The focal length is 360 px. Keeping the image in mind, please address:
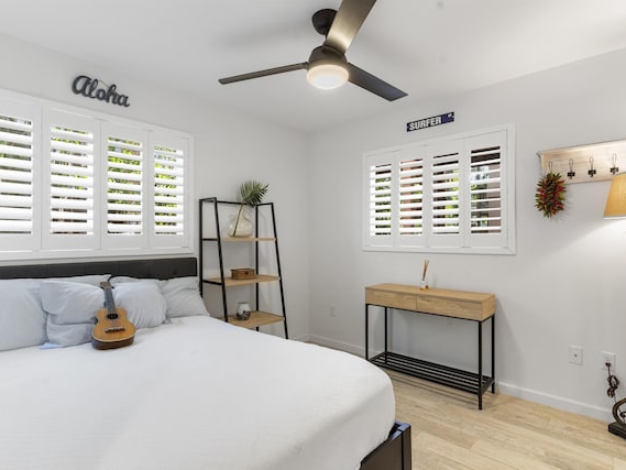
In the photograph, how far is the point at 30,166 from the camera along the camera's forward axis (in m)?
2.41

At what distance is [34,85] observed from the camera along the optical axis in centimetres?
243

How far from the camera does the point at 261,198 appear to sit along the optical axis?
367cm

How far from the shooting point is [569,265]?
8.49ft

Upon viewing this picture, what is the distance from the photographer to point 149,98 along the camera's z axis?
2977 millimetres

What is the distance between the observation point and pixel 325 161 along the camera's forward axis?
4.15m

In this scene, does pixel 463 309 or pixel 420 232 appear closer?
pixel 463 309

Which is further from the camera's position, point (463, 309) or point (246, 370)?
point (463, 309)

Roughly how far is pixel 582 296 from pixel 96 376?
2994mm

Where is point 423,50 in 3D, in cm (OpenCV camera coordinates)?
(73, -123, 239)

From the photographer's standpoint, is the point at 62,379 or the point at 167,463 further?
the point at 62,379

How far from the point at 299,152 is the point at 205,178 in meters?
1.30

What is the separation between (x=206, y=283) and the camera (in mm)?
3322

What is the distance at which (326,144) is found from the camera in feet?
13.6

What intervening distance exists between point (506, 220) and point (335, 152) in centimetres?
194

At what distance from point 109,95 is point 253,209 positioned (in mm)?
1568

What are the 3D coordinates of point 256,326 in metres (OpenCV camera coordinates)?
(-0.49, 0.80, 3.18)

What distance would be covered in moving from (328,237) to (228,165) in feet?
4.43

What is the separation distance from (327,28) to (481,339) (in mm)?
2406

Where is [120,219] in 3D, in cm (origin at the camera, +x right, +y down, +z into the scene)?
(-146, -12, 280)

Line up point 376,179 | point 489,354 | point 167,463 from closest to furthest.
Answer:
1. point 167,463
2. point 489,354
3. point 376,179

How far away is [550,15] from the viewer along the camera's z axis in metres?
1.99

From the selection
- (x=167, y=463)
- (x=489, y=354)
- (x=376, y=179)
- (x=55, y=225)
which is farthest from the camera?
(x=376, y=179)
